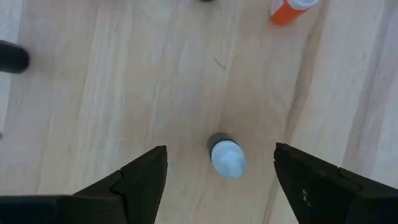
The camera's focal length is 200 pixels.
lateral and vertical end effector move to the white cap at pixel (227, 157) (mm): 3 right; 1 down
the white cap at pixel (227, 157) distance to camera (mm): 103
